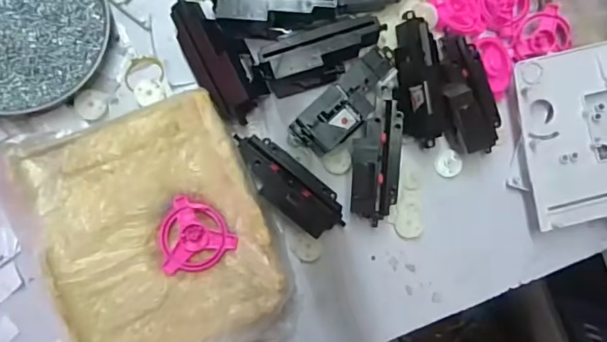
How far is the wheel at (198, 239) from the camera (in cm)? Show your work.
Edges: (187, 195), (187, 272)
Real size ≈ 5.7 cm
Size in pixels = 272 − 195 = 77 px
Focal length ≈ 480 px
Distance = focal length × real size ÷ size in pixels = 480 × 5.7 ÷ 77 = 35.5 cm
